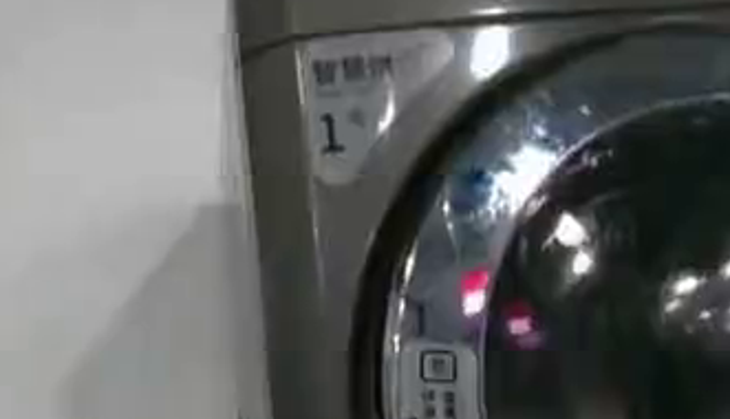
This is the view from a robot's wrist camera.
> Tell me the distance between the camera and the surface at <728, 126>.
0.66 meters
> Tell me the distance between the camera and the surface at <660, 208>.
0.69 meters
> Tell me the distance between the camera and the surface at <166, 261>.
1.48 meters
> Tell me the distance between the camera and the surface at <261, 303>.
0.59 meters
